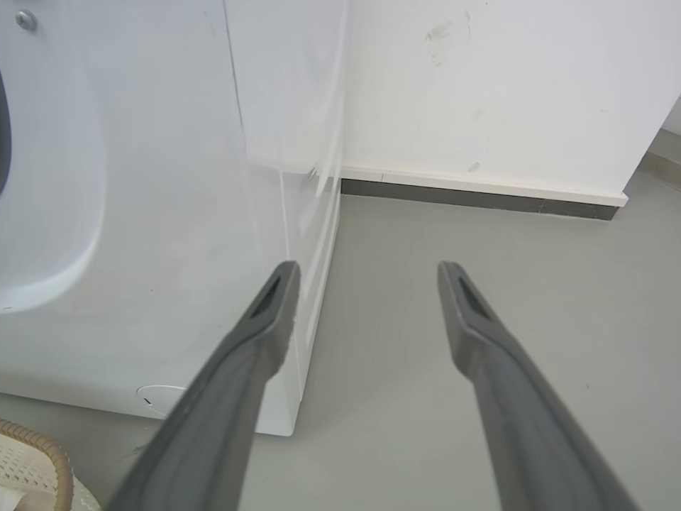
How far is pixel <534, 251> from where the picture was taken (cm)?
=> 73.4 centimetres
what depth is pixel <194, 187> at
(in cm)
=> 18.9 centimetres
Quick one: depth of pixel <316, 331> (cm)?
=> 57.9 centimetres
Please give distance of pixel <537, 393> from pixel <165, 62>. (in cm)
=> 17.5 centimetres
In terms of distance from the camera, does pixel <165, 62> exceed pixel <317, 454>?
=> nope
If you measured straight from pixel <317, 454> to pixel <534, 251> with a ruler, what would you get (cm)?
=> 60.1 centimetres
